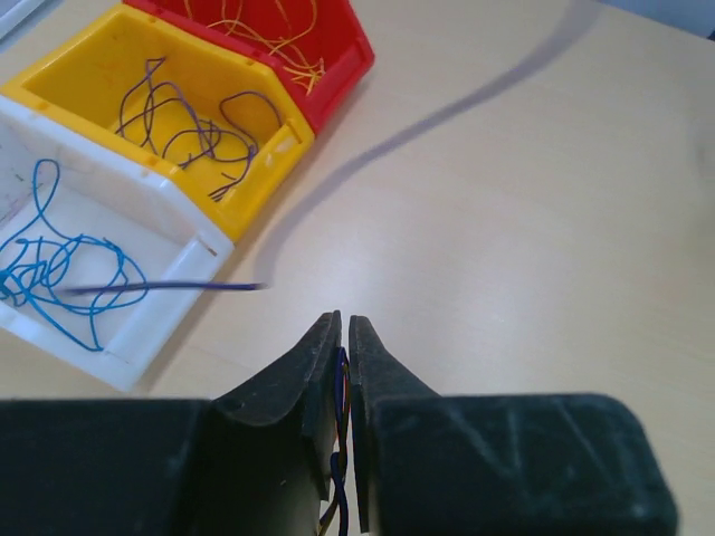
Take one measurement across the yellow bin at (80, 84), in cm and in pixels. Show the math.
Physical span ~ 18.2 cm
Opposite edges: (71, 39), (285, 176)
Span in the image = sqrt((285 - 71)**2 + (176 - 39)**2) = 254 px
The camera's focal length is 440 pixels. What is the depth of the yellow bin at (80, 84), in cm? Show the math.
Distance = focal length * physical span / span in the image = 440 * 18.2 / 254 = 31.5 cm
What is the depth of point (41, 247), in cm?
32.6
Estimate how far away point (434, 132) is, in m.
0.428
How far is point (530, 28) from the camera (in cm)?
51.9
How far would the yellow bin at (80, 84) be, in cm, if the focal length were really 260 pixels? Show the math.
Distance = focal length * physical span / span in the image = 260 * 18.2 / 254 = 18.6 cm
